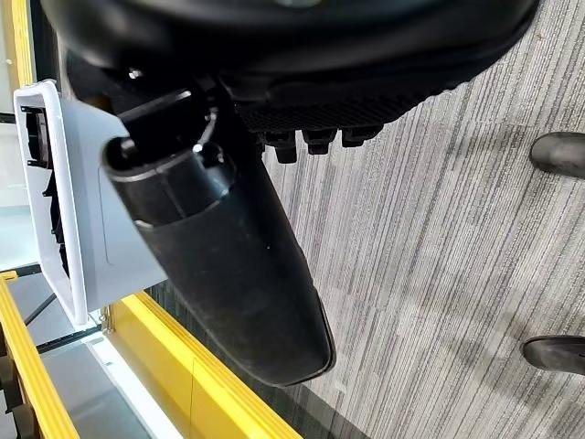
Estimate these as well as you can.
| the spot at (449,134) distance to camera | 0.533 meters |
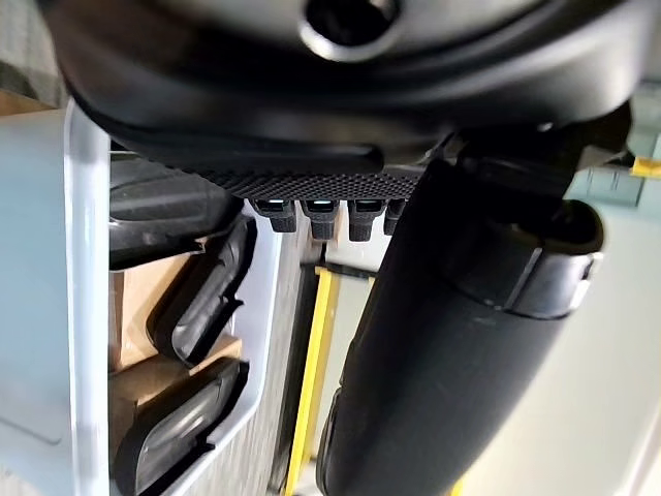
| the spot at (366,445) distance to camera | 0.082 meters |
